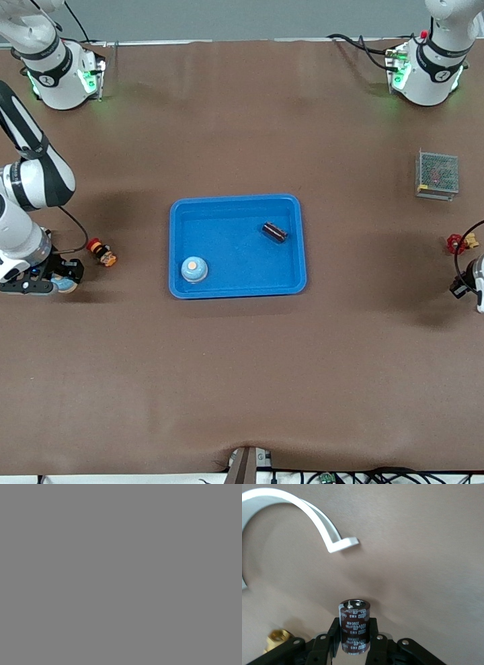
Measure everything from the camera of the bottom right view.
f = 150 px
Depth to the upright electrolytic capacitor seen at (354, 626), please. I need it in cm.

~13.2 centimeters

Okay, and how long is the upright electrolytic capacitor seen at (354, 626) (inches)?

~2.1 inches

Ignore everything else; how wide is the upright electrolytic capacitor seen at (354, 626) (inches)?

~1.1 inches

